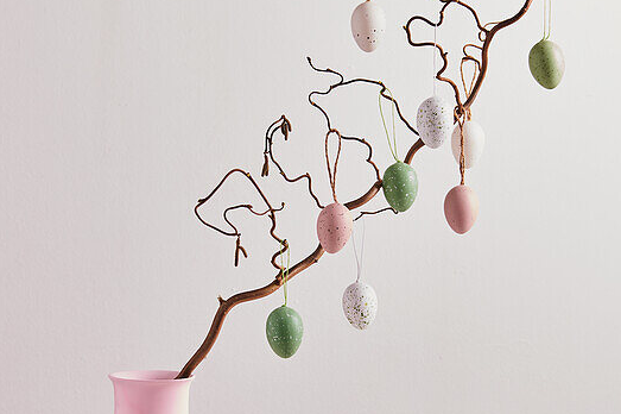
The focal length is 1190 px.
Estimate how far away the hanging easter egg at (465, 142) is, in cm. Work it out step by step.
Endpoints: (467, 120), (467, 170)
Physical size ≈ 6.2 cm
Size in pixels = 170 − 120 = 50 px
Distance from the camera = focal length × physical size / size in pixels = 1190 × 6.2 / 50 = 147.6 cm
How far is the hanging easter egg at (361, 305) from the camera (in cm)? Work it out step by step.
Endpoints: (359, 279), (359, 330)
Physical size ≈ 6.4 cm
Size in pixels = 330 − 279 = 51 px
Distance from the camera = focal length × physical size / size in pixels = 1190 × 6.4 / 51 = 149.3 cm
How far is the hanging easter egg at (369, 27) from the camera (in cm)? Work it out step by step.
Endpoints: (367, 1), (367, 53)
Physical size ≈ 6.9 cm
Size in pixels = 53 − 1 = 52 px
Distance from the camera = focal length × physical size / size in pixels = 1190 × 6.9 / 52 = 157.9 cm
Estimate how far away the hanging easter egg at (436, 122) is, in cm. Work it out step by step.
Endpoints: (434, 95), (434, 149)
Physical size ≈ 6.5 cm
Size in pixels = 149 − 95 = 54 px
Distance from the camera = focal length × physical size / size in pixels = 1190 × 6.5 / 54 = 143.2 cm
